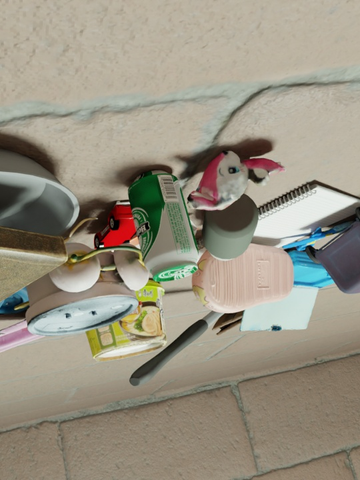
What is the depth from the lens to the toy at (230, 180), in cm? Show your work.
Opposite edges: (194, 208), (270, 159)
Real size across the line of sight ≈ 8.7 cm
Apparent size = sqrt((270 - 194)^2 + (208 - 159)^2) = 90 px
Focal length ≈ 610 px
Depth = focal length * real size / apparent size = 610 * 8.7 / 90 = 59.0 cm
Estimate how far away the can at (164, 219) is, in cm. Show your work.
Opposite edges: (148, 171), (178, 279)
Real size across the line of sight ≈ 10.8 cm
Apparent size = sqrt((178 - 148)^2 + (279 - 171)^2) = 112 px
Depth = focal length * real size / apparent size = 610 * 10.8 / 112 = 58.8 cm
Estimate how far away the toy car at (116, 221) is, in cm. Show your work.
Opposite edges: (127, 200), (97, 248)
Real size across the line of sight ≈ 6.3 cm
Apparent size = sqrt((127 - 97)^2 + (248 - 200)^2) = 57 px
Depth = focal length * real size / apparent size = 610 * 6.3 / 57 = 67.4 cm
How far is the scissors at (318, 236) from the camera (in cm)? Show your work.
Opposite edges: (286, 250), (350, 221)
Real size across the line of sight ≈ 10.4 cm
Apparent size = sqrt((350 - 286)^2 + (250 - 221)^2) = 70 px
Depth = focal length * real size / apparent size = 610 * 10.4 / 70 = 90.6 cm
